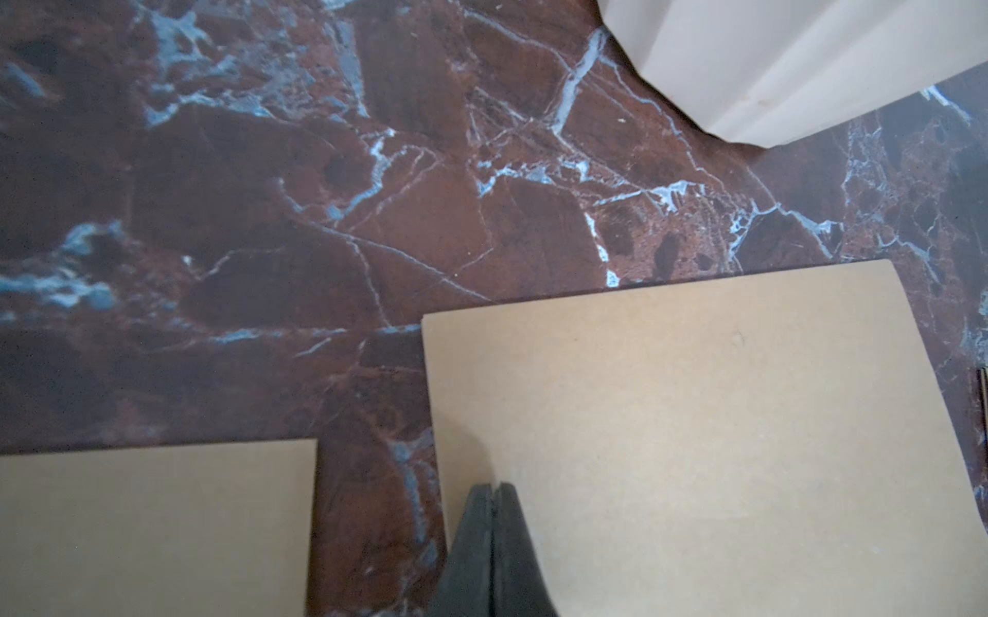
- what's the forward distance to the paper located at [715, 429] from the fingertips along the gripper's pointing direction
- Still 0.029 m.
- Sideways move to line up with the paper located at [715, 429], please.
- Should be 0.080 m to the right.
